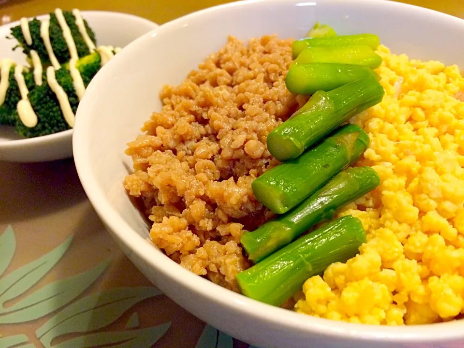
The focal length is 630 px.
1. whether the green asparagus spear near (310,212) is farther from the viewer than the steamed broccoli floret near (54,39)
no
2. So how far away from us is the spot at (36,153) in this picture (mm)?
Approximately 258 mm.
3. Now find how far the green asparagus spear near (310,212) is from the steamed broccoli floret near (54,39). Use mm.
I get 185 mm.
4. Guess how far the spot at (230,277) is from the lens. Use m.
Its depth is about 0.179 m.
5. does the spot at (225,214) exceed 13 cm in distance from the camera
yes
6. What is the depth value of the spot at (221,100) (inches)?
Around 8.3 in.
